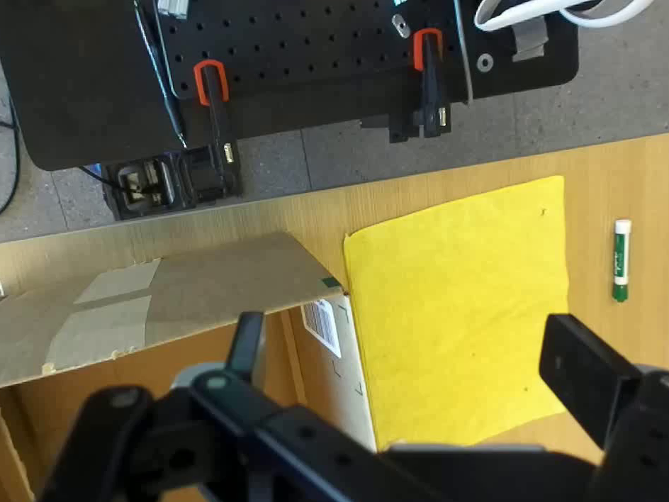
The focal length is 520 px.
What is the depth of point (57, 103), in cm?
51.2
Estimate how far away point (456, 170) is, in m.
0.663
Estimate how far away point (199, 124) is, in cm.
54.2
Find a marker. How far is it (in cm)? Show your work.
Pixel: (621, 225)
Opposite edges: (620, 301), (623, 219)
Size in the image = √((623 - 620)² + (301 - 219)²) = 82 px
Real size ≈ 12.0 cm
Depth = focal length × real size / size in the image = 520 × 12.0 / 82 = 76.1 cm
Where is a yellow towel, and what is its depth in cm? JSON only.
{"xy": [458, 266], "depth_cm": 68.8}
